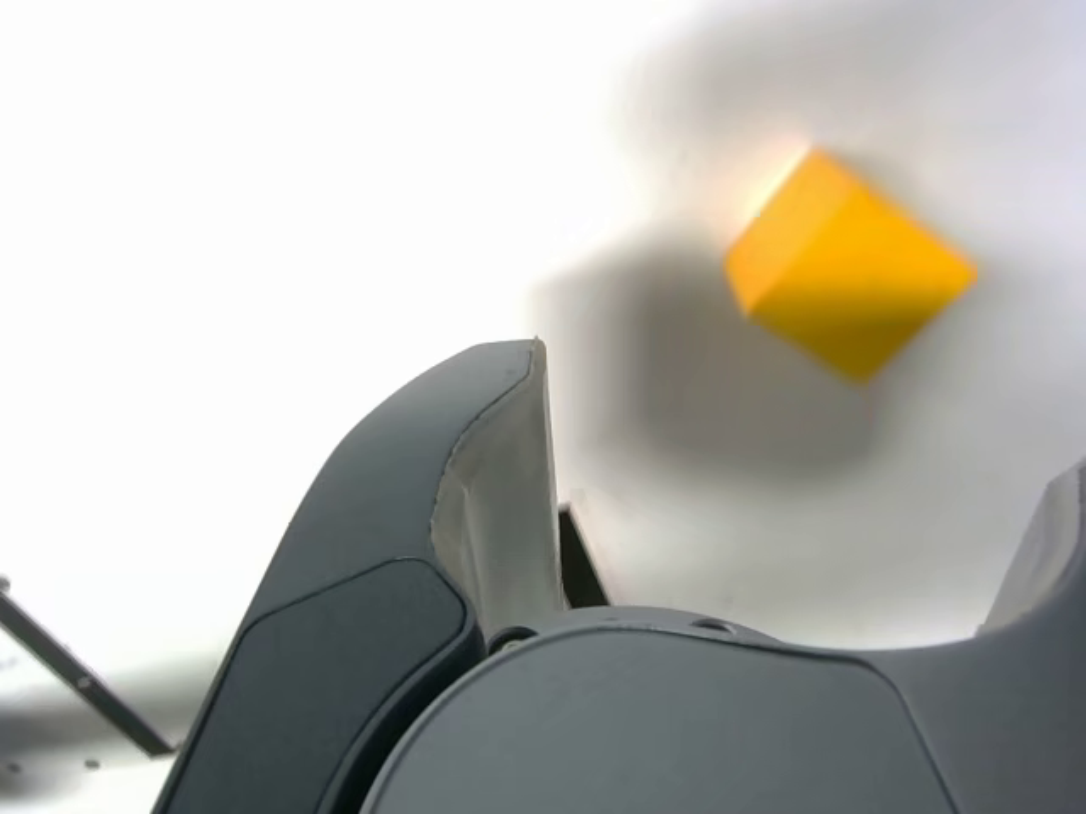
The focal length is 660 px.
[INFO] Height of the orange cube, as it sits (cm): 4
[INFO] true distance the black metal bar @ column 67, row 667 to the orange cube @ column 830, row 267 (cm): 39
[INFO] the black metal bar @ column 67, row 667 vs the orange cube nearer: orange cube
